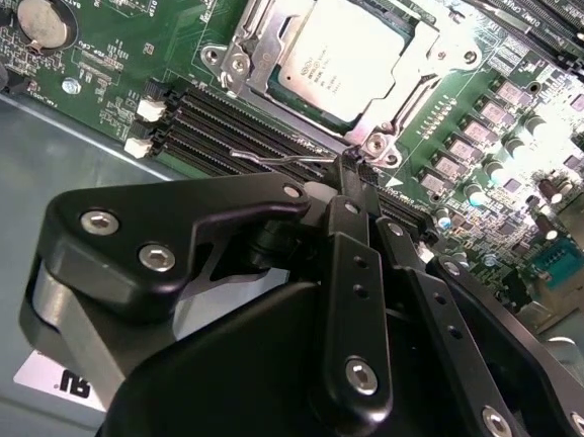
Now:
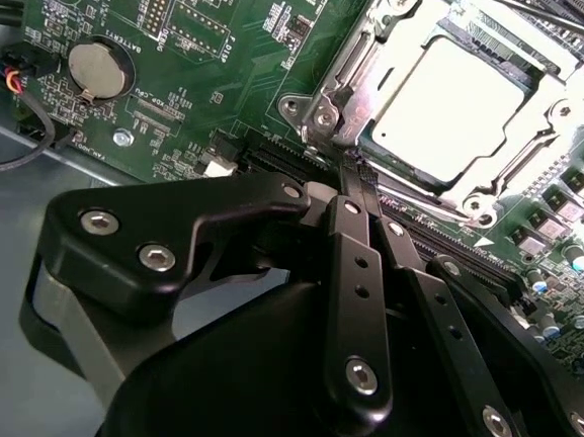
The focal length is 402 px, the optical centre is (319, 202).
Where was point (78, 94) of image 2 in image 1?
[27, 44]
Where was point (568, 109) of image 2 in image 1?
[444, 54]
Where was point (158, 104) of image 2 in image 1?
[99, 55]
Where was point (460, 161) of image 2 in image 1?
[357, 102]
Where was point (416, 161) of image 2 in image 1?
[321, 104]
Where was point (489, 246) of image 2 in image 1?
[399, 186]
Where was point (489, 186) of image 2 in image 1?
[389, 127]
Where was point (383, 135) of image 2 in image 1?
[288, 78]
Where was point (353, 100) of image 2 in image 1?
[260, 47]
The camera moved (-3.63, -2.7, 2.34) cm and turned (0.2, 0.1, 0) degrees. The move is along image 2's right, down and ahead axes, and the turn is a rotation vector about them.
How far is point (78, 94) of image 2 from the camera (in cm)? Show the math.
Same point in image 1: (27, 44)
Lens distortion: small
With the camera's turn undone = (27, 44) rotated by (-0.2, -0.1, 0) degrees = (26, 45)
Disparity in x = 26 - 78 = -52 px
Pixels from centre = 26 - 319 = -293 px
Depth = (focal length * move right - pixels from centre * move ahead) / disparity = (402 * (-3.63) - (-293) * 2.34) / (-52) = (-1459.26 - (-685.62)) / (-52) = -773.64 / (-52) = 14.9 cm
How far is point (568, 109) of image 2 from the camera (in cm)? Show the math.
Same point in image 1: (444, 54)
Lens distortion: small
With the camera's turn undone = (444, 54) rotated by (-0.2, -0.1, 0) degrees = (443, 56)
Disparity in x = 443 - 568 = -125 px
Pixels from centre = 443 - 319 = 124 px
Depth = (focal length * move right - pixels from centre * move ahead) / disparity = (402 * (-3.63) - 124 * 2.34) / (-125) = (-1459.26 - 290.16) / (-125) = -1749.42 / (-125) = 14.0 cm
